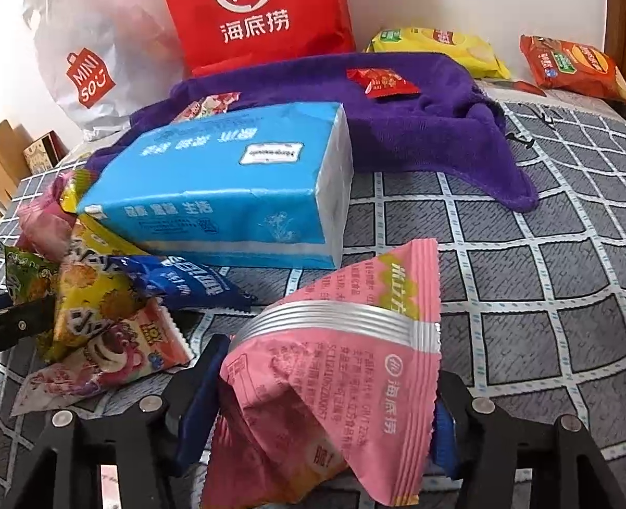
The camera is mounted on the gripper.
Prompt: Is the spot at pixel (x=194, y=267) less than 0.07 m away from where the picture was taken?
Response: nope

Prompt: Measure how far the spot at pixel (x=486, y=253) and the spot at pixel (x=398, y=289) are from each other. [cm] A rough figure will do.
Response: 9

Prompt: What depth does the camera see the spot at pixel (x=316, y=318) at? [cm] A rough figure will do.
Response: 8

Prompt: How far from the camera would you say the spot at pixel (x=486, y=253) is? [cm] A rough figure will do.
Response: 15

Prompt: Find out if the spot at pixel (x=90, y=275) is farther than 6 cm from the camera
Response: yep

